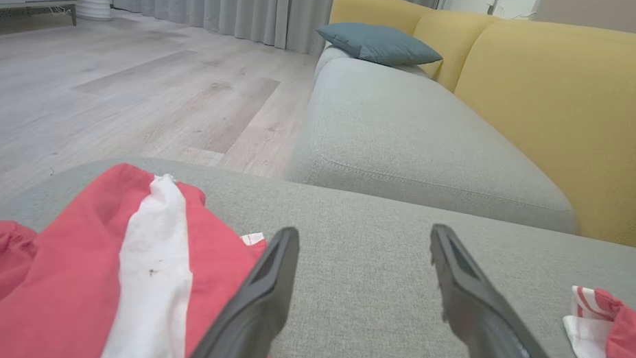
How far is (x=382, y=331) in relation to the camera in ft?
0.696

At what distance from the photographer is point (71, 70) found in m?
1.711

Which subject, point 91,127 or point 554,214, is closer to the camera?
point 554,214

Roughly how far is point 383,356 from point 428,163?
0.441m

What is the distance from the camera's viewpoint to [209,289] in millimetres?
191

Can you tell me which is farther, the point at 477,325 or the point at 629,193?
the point at 629,193

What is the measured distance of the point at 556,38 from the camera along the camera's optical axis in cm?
87.6

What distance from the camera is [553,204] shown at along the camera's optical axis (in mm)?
580

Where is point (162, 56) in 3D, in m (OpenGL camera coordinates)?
(-0.953, 0.754, -2.262)

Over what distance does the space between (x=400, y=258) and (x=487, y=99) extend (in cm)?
107.5

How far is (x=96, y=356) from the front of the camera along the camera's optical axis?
0.135 meters

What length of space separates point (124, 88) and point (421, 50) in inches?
54.23

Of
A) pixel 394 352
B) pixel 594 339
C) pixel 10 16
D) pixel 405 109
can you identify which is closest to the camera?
pixel 394 352

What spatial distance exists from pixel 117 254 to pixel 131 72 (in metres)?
1.953

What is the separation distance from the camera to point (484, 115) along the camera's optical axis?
1141 millimetres

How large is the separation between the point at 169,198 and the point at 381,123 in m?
0.514

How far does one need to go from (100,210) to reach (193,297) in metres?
0.082

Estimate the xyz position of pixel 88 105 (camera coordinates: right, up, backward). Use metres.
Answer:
(-0.865, 0.276, -1.394)

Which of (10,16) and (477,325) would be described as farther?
(10,16)

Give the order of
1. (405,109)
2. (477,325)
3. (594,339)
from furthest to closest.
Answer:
(405,109) → (594,339) → (477,325)

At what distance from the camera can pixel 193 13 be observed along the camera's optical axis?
3.510 m

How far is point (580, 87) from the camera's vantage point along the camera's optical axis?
0.713m

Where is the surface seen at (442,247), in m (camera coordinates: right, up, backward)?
(0.034, -0.019, -0.088)
